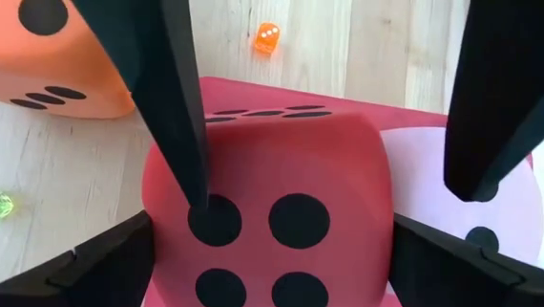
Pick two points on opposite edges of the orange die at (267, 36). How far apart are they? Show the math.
True size ≈ 1.9 cm
Edge pixels: (263, 51), (272, 23)
Size in the image = sqrt((272 - 263)^2 + (51 - 23)^2) = 29 px
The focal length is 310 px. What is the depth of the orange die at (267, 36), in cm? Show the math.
Depth = focal length * true size / size in the image = 310 * 1.9 / 29 = 20.3 cm
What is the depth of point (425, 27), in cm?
23.9
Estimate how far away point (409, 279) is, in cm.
8.7
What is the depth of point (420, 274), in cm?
8.3
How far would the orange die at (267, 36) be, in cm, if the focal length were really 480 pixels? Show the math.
Depth = focal length * true size / size in the image = 480 * 1.9 / 29 = 31.4 cm
